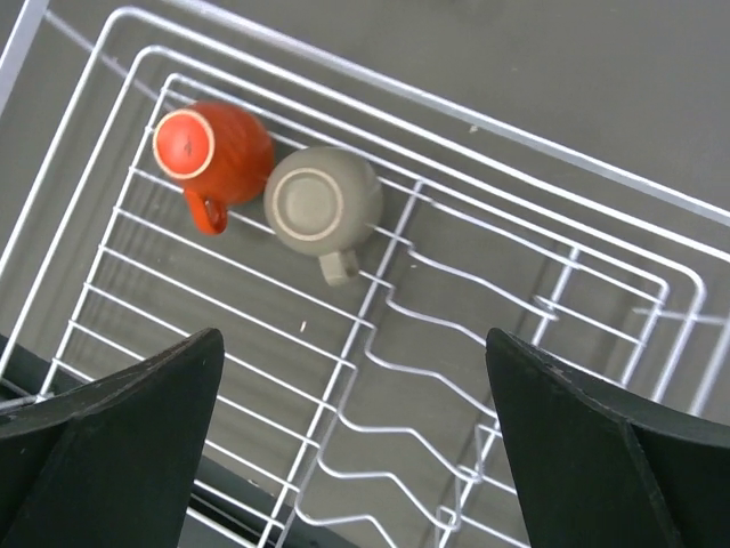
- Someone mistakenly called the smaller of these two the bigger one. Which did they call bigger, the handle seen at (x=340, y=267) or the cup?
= the handle
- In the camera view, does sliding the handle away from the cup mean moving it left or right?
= right
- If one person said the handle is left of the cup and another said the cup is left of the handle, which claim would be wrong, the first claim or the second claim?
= the first claim
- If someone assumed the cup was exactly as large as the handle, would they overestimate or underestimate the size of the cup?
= underestimate
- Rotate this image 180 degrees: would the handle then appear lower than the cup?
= no
